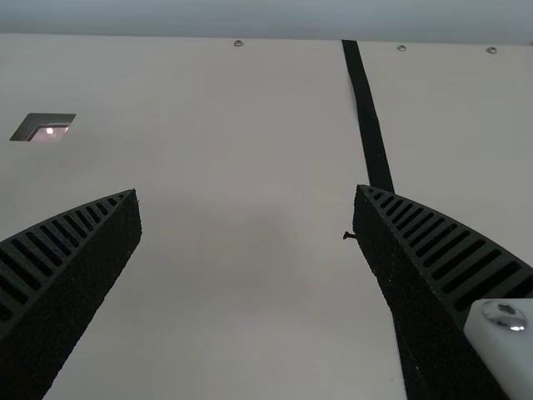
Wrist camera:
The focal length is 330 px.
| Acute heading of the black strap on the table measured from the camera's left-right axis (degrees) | 88 |
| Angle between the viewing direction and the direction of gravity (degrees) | 37 |
